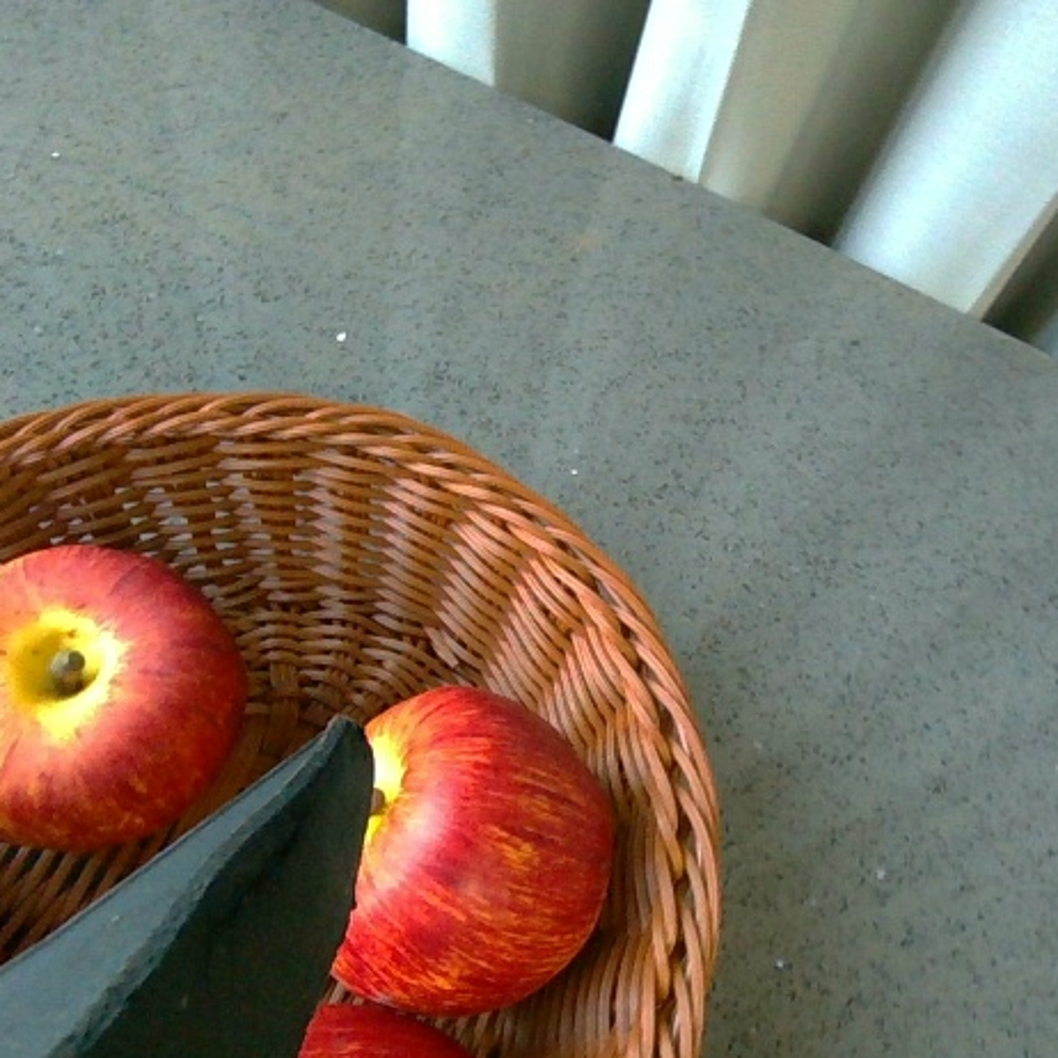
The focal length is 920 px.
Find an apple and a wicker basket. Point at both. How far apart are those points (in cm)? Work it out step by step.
Apple: pixel (83, 674), depth: about 20.0 cm
Wicker basket: pixel (376, 566), depth: about 27.7 cm
Gap across the image: about 4.8 cm
Depth gap = 27.7 - 20.0 = 7.7 cm
Distance = sqrt(gap across the image^2 + depth gap^2) = sqrt(4.8^2 + 7.7^2) = 9.1 cm
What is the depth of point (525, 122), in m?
0.462
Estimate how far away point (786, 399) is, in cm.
41.1
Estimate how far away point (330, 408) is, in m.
0.254
